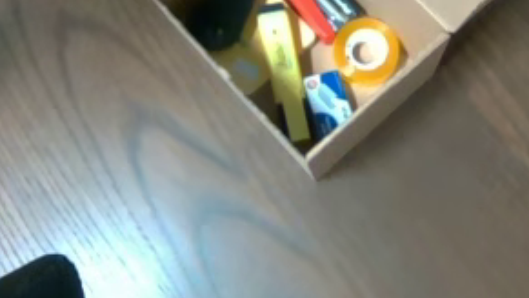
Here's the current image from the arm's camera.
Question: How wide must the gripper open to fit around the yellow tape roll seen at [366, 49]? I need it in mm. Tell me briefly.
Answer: Close to 54mm.

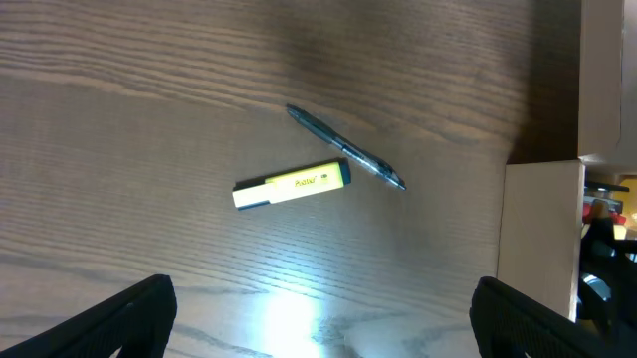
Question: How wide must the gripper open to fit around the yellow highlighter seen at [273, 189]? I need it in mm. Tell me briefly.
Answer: Close to 26mm.

